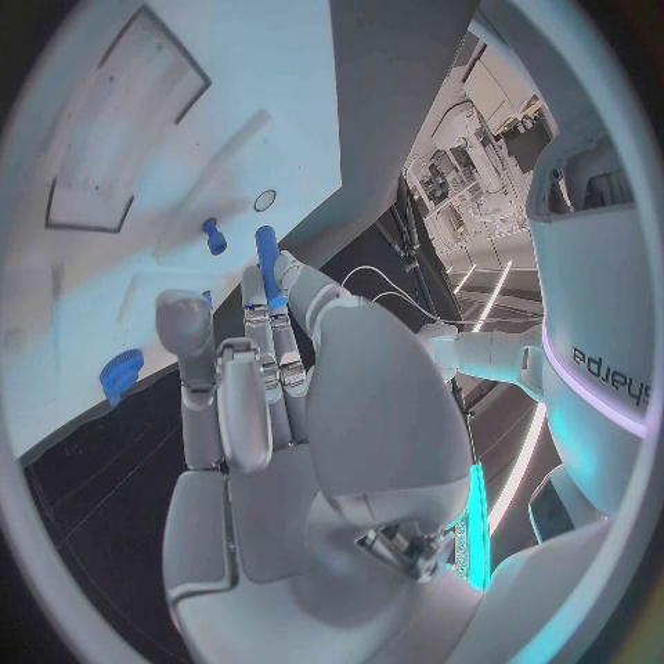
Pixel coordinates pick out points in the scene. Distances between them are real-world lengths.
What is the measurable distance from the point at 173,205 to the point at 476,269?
17.331ft

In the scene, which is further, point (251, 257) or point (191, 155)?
point (251, 257)

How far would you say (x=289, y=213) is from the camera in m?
0.195

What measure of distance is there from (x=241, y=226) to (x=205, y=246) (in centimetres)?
3.5

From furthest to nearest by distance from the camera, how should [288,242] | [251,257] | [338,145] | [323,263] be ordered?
[323,263], [288,242], [251,257], [338,145]

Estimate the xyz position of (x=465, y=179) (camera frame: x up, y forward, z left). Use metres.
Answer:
(2.023, 2.176, -2.323)

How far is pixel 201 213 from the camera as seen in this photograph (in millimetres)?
101

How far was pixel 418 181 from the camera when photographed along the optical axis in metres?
2.782

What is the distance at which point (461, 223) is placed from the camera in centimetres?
287.9

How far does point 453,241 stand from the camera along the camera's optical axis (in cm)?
313.2

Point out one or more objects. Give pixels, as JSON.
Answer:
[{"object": "peg", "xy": [266, 264]}]

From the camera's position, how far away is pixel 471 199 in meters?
2.432

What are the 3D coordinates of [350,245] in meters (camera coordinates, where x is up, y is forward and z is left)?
(0.250, 0.649, -0.092)

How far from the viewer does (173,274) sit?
125 millimetres

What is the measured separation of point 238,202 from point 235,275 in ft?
0.390

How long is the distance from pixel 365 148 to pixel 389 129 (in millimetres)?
35

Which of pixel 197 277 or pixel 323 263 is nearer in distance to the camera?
pixel 197 277

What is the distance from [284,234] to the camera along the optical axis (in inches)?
9.08
